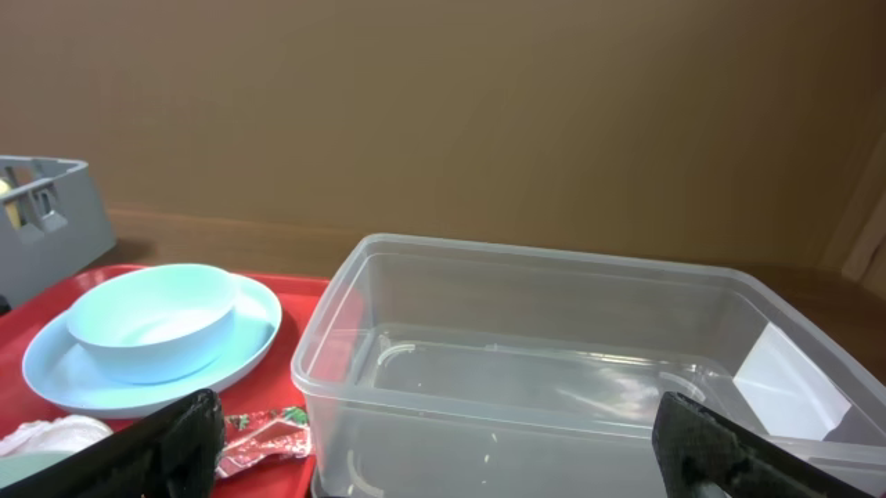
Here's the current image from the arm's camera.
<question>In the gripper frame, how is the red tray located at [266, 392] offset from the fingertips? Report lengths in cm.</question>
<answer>Left: 13.2 centimeters; down: 16.9 centimeters; forward: 18.9 centimeters.</answer>
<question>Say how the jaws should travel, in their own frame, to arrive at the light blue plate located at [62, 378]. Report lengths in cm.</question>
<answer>Left: 27.8 centimeters; down: 15.3 centimeters; forward: 18.4 centimeters.</answer>
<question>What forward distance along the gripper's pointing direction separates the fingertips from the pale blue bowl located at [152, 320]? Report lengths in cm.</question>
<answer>About 26.6 centimeters.</answer>
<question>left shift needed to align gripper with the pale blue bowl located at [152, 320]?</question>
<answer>Yes.</answer>
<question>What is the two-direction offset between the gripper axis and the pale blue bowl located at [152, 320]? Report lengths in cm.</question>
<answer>Left: 26.1 centimeters; down: 15.6 centimeters.</answer>
